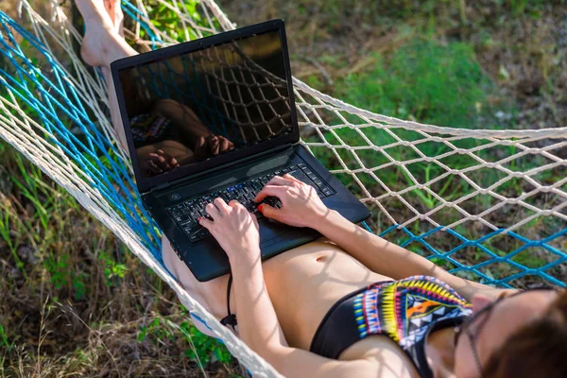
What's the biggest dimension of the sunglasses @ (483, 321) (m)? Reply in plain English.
Estimated 0.16 m.
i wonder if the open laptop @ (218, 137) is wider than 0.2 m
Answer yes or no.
Yes
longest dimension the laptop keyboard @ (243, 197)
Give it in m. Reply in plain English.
Probably 0.28 m.
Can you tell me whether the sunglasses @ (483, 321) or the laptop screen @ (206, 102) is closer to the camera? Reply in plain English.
The sunglasses, by the look of it.
